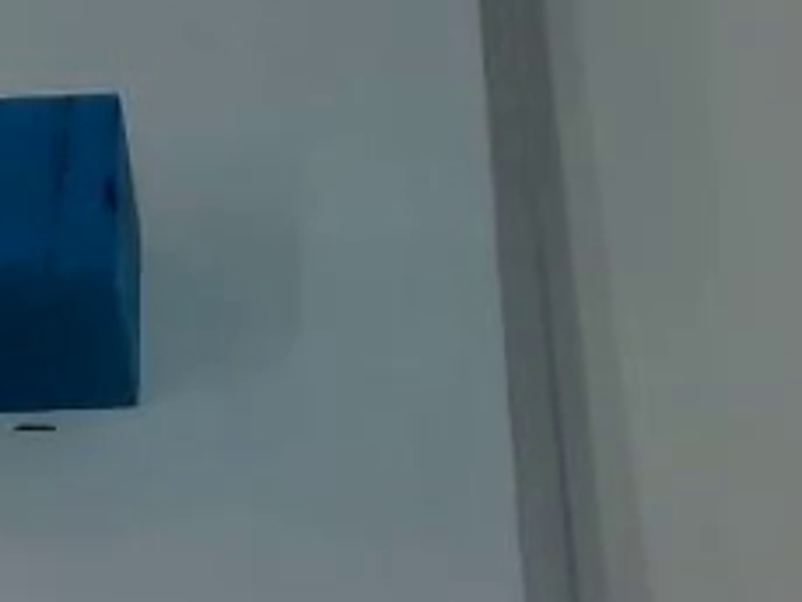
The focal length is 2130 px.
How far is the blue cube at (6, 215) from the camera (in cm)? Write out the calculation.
True size ≈ 6.7 cm
Edge pixels: (2, 98), (14, 409)
Size in pixels = √((14 − 2)² + (409 − 98)²) = 311 px
Depth = focal length × true size / size in pixels = 2130 × 6.7 / 311 = 45.9 cm
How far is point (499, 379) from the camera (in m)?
0.46
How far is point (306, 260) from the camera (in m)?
0.49
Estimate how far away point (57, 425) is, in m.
0.46
